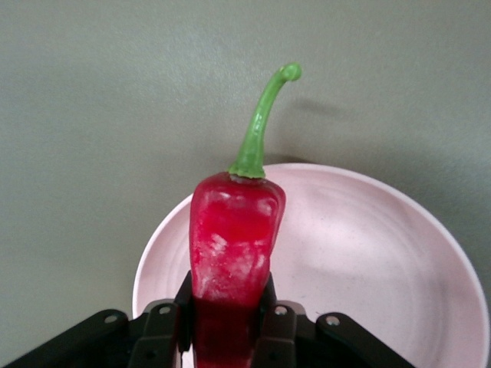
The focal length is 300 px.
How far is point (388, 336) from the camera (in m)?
0.179
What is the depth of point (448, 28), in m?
0.151
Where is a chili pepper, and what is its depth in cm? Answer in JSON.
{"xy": [238, 206], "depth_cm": 11.1}
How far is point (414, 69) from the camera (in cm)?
15.7
